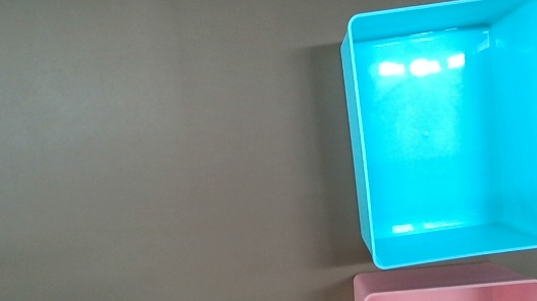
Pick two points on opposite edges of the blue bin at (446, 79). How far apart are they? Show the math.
Actual span ≈ 32.1 cm
Edge pixels: (441, 3), (469, 255)
Span in the image = sqrt((469 - 441)^2 + (255 - 3)^2) = 254 px
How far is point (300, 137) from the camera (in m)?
0.587
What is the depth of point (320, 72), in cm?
57.6
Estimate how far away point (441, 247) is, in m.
0.537
